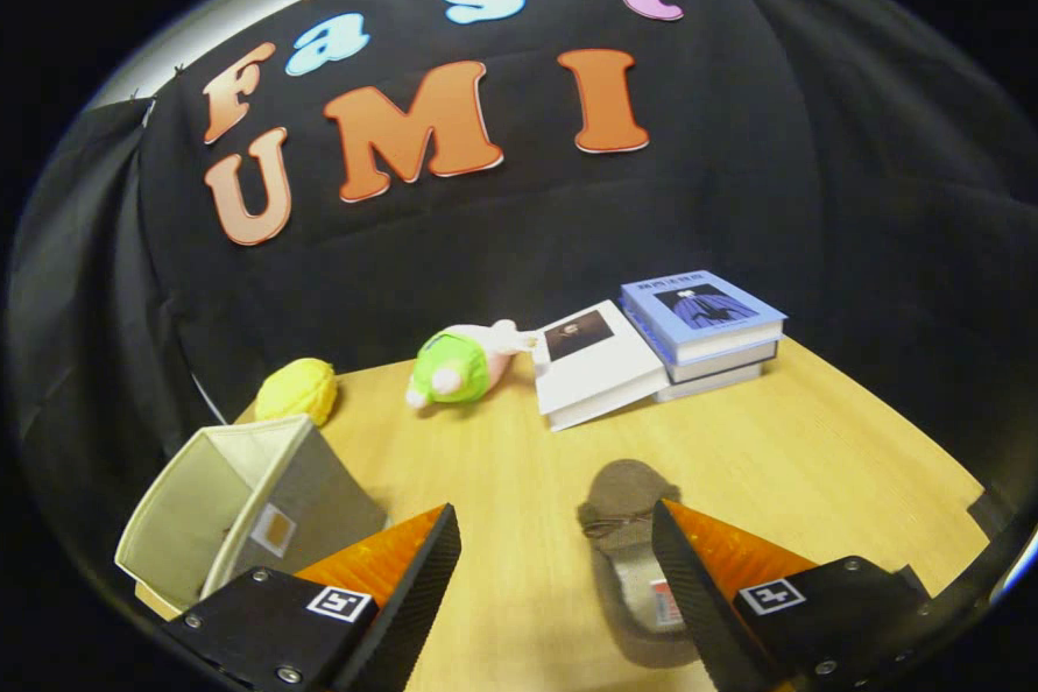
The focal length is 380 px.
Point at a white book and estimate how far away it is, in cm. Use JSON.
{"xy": [602, 366], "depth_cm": 50.0}
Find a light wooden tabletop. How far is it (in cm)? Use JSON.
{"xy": [521, 477], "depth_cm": 41.1}
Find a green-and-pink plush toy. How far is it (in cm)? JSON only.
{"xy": [457, 366], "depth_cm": 50.6}
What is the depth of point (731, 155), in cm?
69.6
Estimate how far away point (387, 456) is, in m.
0.480
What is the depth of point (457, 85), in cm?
58.9
